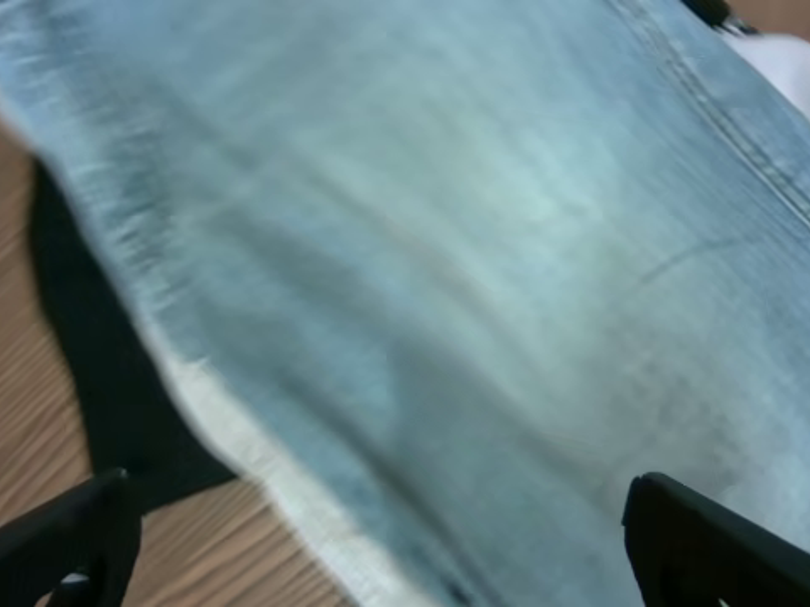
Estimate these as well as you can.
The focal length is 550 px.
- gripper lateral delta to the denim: Right: 6 cm.
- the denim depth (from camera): 23 cm.
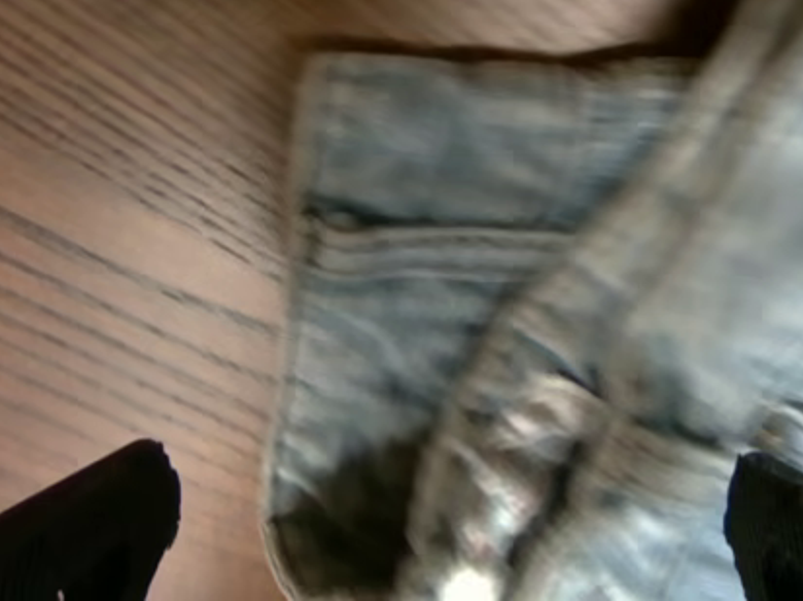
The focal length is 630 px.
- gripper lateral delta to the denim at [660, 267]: Right: 4 cm.
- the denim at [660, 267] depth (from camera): 13 cm.
